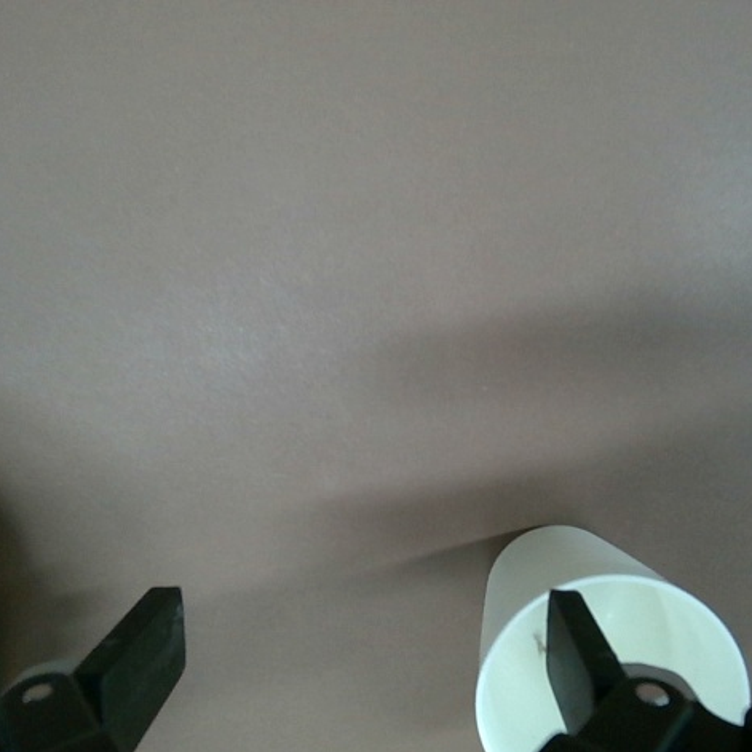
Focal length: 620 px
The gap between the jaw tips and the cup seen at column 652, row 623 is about 123 millimeters.
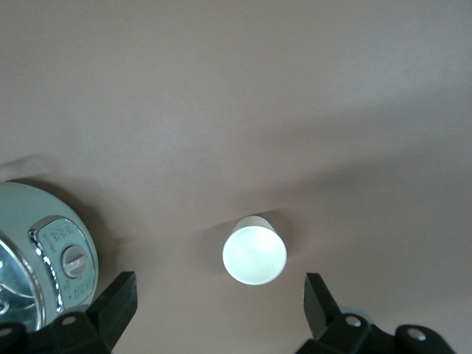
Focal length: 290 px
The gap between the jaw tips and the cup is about 194 millimeters.
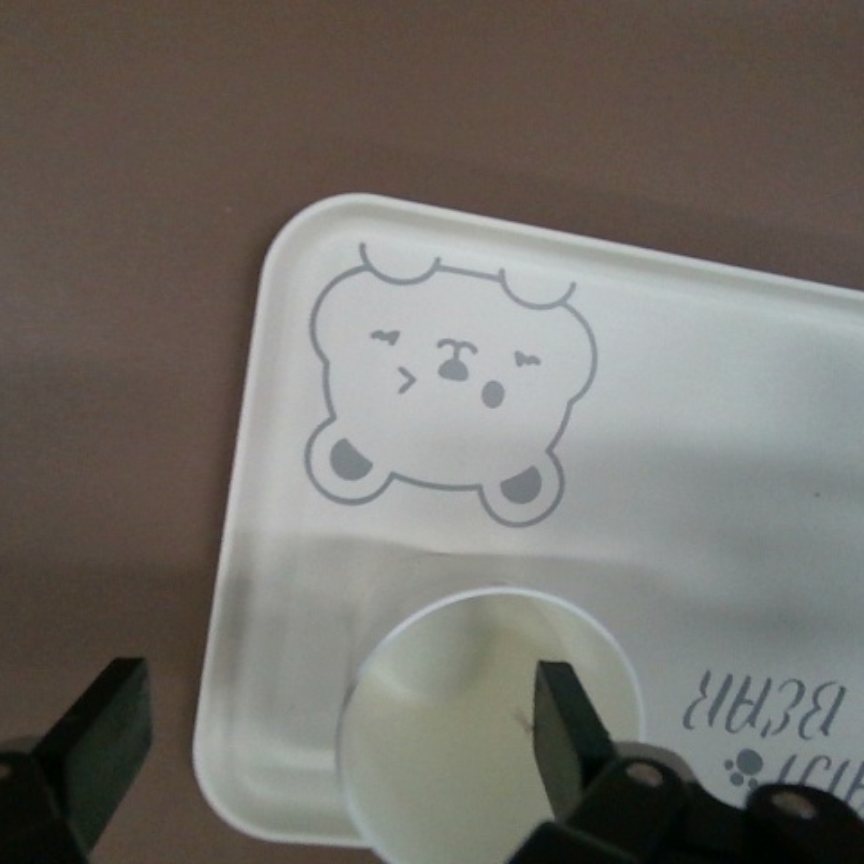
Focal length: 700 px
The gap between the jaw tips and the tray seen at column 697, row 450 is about 167 millimeters.
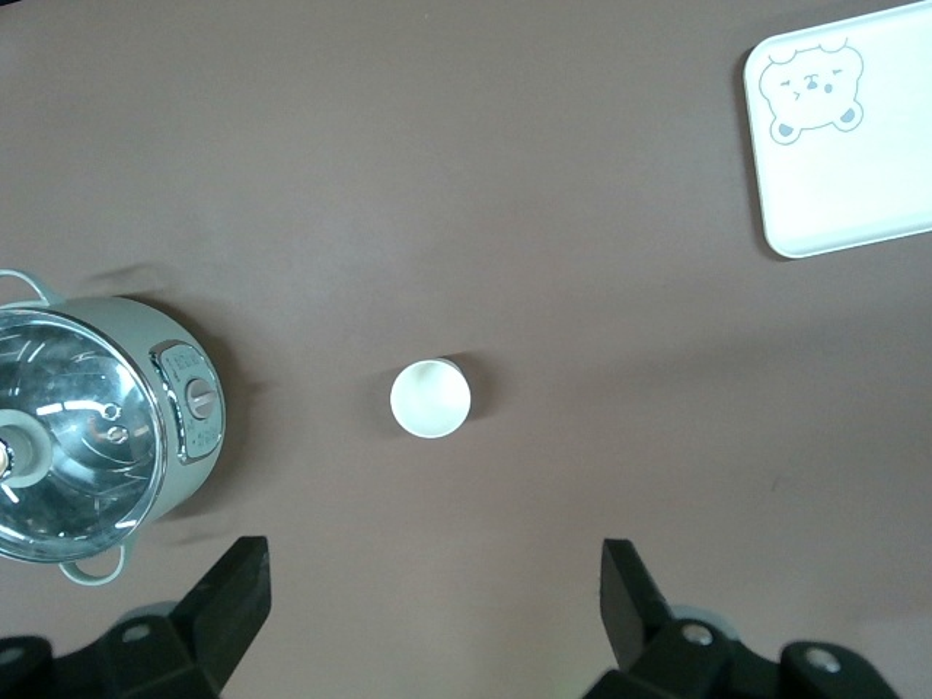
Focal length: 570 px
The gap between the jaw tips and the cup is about 383 millimeters.
